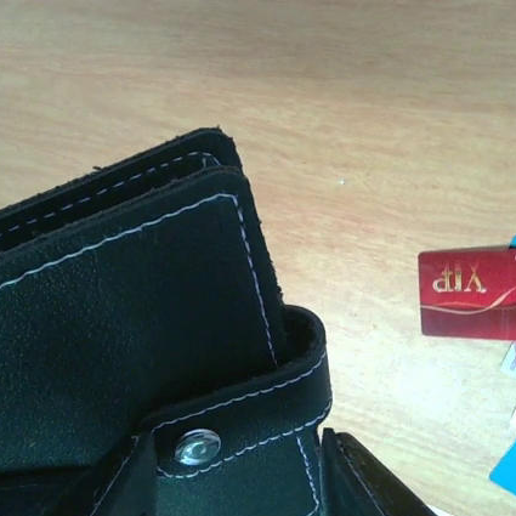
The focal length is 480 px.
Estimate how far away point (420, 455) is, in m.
0.322
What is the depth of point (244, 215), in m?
0.074
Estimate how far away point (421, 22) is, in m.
0.266
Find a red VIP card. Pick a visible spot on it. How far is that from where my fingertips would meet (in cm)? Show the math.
Where the fingertips would meet: at (237, 457), depth ≈ 9.5 cm
Red VIP card: at (500, 294), depth ≈ 27.4 cm
Forward = object depth − fingertip depth = 27.4 − 9.5 = 17.9 cm
Right of the fingertips ≈ 15.3 cm
Down from the fingertips ≈ -3.0 cm
Straight-line distance = √(forward² + right² + down²) = √(17.9² + 15.3² + (-3.0)²) = 23.7 cm
